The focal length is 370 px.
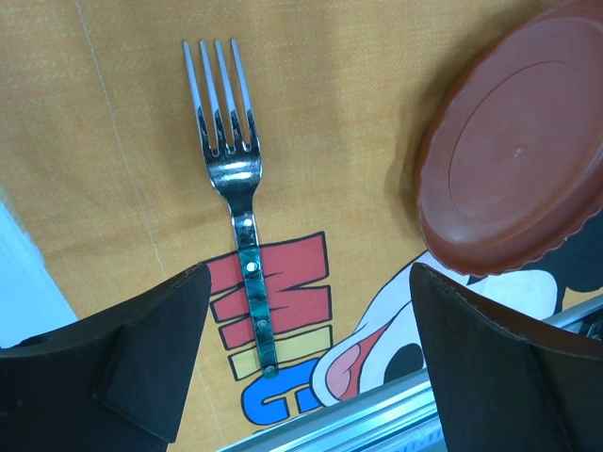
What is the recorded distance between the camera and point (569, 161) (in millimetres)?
261

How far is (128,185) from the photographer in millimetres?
161

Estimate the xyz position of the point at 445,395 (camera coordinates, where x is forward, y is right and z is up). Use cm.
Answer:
(11.2, 4.3, -5.2)

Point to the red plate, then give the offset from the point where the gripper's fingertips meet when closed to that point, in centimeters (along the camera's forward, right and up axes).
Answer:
(513, 156), offset (8.6, 13.3, 6.4)

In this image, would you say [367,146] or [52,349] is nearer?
[52,349]

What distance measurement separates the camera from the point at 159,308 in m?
0.101

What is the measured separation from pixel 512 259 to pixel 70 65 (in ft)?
0.952

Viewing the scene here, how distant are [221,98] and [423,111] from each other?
0.352 feet

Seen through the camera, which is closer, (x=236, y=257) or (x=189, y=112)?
(x=189, y=112)

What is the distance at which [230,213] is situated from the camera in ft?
0.597

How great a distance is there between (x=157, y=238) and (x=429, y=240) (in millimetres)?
159

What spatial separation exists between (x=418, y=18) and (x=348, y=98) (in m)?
0.049

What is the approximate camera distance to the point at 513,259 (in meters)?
0.273

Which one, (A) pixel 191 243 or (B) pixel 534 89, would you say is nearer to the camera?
(A) pixel 191 243

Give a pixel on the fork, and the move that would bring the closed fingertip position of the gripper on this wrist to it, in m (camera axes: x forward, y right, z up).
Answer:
[240,217], offset (0.035, -0.034, 0.023)

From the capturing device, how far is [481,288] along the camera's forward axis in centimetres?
31.1

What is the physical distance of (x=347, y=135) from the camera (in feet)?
0.616

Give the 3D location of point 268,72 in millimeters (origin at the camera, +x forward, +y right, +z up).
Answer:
(159, -17, 67)

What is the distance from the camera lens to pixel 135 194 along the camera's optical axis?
16.4 centimetres
